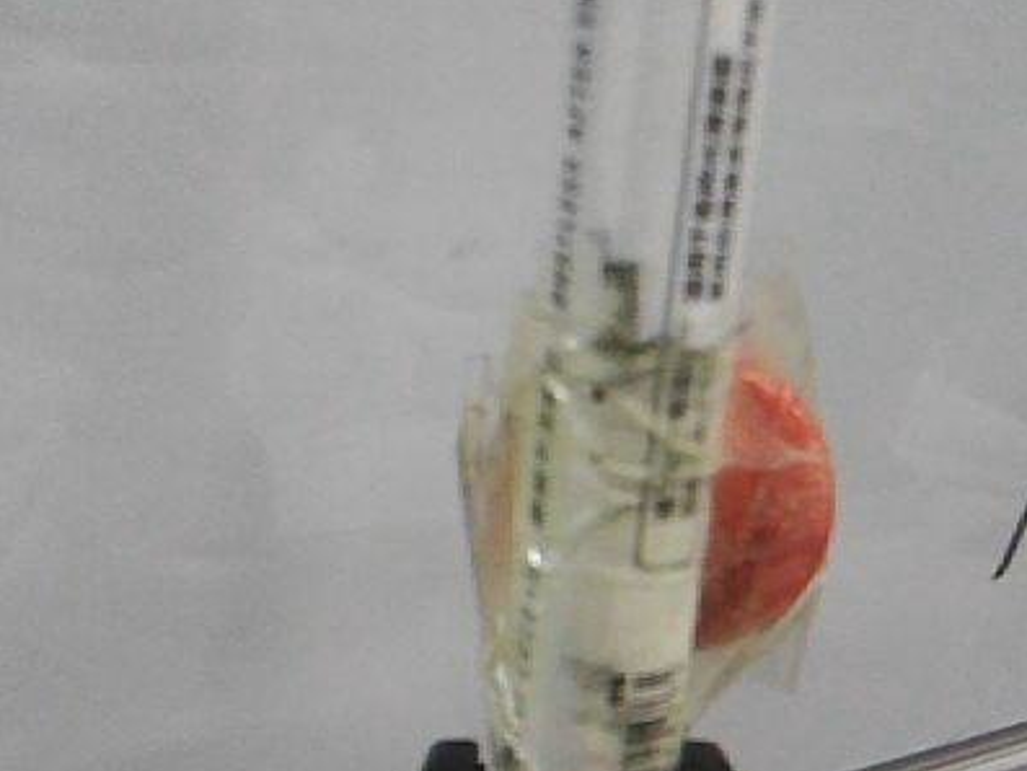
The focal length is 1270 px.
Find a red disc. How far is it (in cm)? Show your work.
Pixel: (774, 482)
Endpoints: (759, 630), (785, 381)
Apparent size = sqrt((785 - 759)^2 + (630 - 381)^2) = 250 px
Real size ≈ 2.7 cm
Depth = focal length * real size / apparent size = 1270 * 2.7 / 250 = 13.7 cm
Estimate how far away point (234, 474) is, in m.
0.180
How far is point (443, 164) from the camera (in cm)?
17.1
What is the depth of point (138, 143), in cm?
15.3
